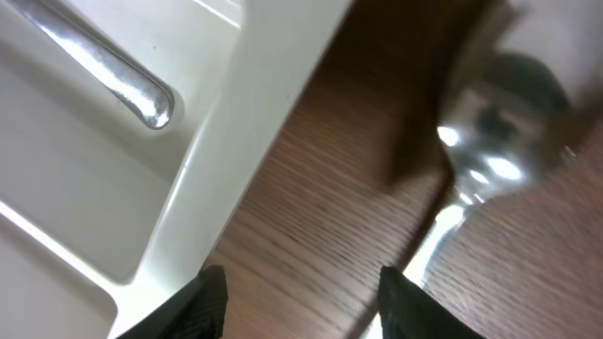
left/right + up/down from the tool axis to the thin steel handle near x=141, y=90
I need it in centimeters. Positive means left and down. (+6.7, -4.7)
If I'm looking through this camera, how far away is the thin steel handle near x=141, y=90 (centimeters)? 13.0
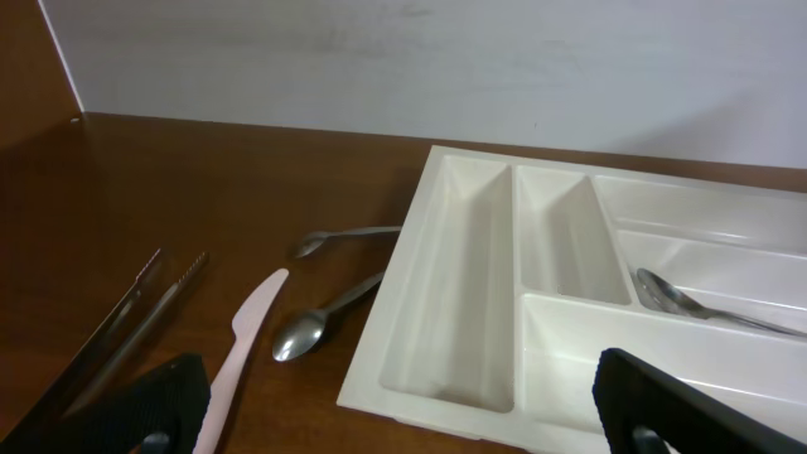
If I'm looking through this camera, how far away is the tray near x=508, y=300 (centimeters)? 30.0
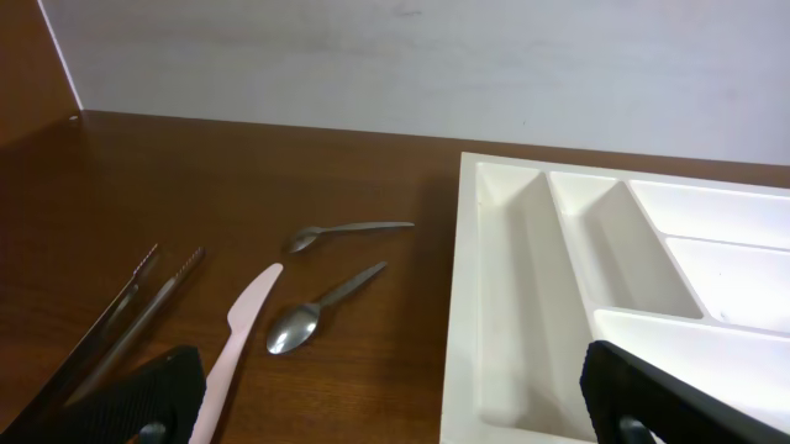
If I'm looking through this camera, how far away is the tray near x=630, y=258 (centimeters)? 37.8
